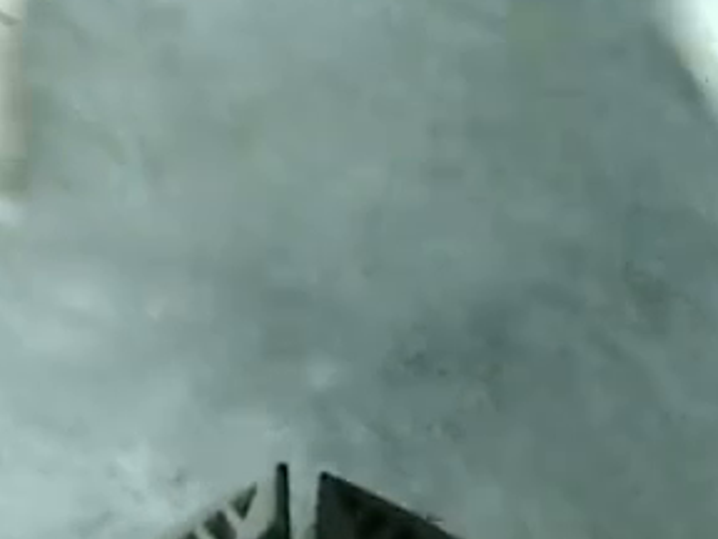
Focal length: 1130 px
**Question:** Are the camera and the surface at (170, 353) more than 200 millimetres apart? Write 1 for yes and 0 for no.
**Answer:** 0

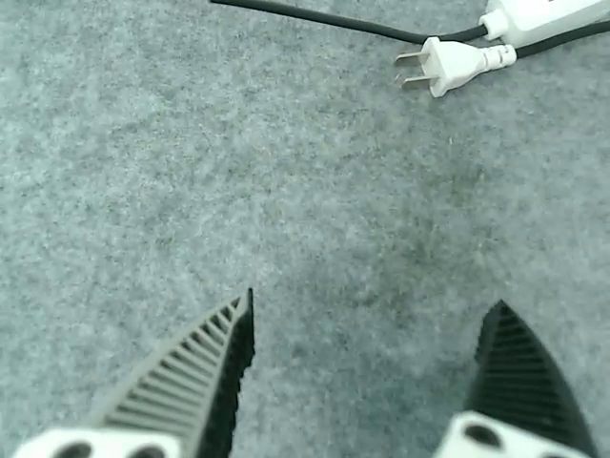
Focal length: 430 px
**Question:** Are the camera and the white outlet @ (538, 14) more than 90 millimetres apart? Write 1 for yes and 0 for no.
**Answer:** 1

